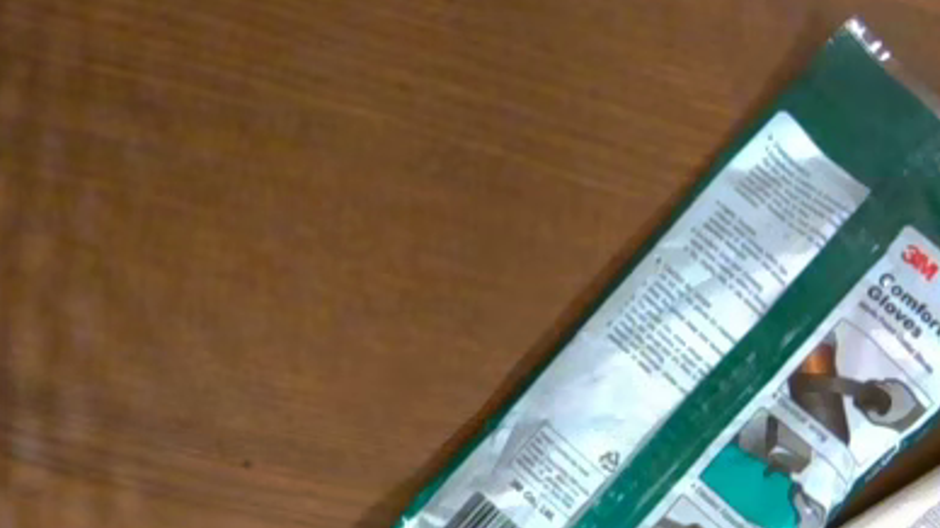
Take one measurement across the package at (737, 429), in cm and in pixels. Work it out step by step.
True span ≈ 12.4 cm
Edge pixels: (598, 302), (827, 512)
Span in the image = √((827 − 598)² + (512 − 302)²) = 311 px
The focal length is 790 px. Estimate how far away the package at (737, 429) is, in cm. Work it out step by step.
Distance from the camera = focal length × true span / span in the image = 790 × 12.4 / 311 = 31.5 cm
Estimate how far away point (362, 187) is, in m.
0.32
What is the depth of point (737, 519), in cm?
31.7
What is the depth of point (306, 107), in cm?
32.0
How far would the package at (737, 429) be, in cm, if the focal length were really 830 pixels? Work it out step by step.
Distance from the camera = focal length × true span / span in the image = 830 × 12.4 / 311 = 33.1 cm
